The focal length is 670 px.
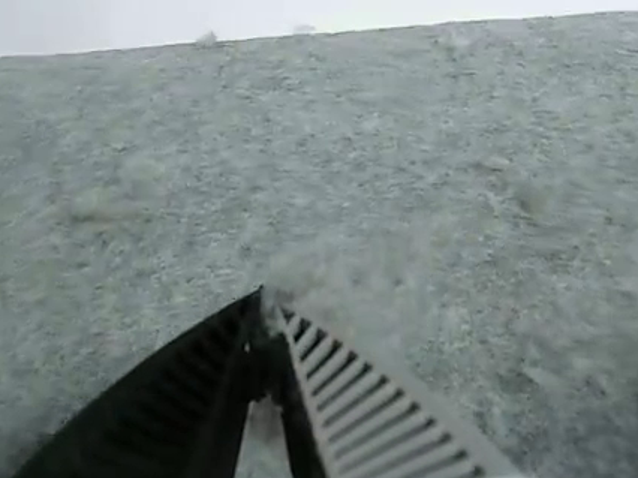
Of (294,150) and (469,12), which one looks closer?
(294,150)

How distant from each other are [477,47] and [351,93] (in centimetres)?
8.9

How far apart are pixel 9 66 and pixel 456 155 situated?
26.9cm

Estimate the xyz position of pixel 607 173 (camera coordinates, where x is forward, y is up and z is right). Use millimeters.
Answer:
(309, 30, 131)

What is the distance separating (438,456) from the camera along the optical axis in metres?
0.089

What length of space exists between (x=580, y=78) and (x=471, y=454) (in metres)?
0.327

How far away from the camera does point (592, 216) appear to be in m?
0.289

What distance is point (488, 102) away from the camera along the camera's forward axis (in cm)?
35.4

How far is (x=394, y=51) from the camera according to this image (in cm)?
39.6

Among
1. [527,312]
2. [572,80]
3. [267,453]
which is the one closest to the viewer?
[267,453]

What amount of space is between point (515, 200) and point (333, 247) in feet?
0.278

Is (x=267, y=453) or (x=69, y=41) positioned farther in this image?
(x=69, y=41)

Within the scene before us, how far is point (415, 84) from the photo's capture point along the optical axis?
370 mm

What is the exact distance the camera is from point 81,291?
10.46 inches

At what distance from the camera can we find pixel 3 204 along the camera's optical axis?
1.004ft

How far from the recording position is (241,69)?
388 mm

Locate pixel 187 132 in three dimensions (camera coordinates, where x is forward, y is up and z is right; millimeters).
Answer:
(343, 54, -67)

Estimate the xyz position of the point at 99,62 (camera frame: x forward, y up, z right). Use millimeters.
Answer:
(399, 106, -131)

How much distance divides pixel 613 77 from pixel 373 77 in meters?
0.130

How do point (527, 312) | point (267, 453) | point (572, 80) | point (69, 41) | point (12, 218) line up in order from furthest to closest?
1. point (69, 41)
2. point (572, 80)
3. point (12, 218)
4. point (527, 312)
5. point (267, 453)

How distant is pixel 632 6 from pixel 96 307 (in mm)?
374

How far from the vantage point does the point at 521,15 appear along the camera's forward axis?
42.5cm

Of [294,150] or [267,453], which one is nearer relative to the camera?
[267,453]
